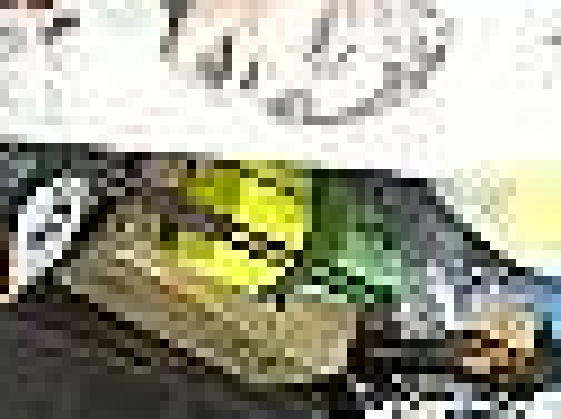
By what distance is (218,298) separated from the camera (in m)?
0.721

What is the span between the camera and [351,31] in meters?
0.375

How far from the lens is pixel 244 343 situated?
766 mm

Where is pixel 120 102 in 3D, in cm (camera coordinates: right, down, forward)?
(-7.6, -5.0, 37.9)

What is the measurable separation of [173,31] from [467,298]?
0.274 metres

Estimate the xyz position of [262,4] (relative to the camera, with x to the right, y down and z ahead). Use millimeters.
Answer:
(-9, -89, 368)

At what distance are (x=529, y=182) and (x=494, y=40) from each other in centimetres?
11.0

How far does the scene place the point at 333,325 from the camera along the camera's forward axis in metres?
0.788

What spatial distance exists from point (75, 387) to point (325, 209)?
471mm

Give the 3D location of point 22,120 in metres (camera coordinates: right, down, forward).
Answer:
(-0.124, -0.043, 0.380)

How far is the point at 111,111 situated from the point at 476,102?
17.2 centimetres

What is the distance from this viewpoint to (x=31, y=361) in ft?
3.103

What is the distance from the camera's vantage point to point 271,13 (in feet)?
1.214

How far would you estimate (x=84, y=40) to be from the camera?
36.9 cm

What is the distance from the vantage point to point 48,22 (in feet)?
1.199

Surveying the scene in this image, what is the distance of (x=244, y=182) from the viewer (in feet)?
2.084
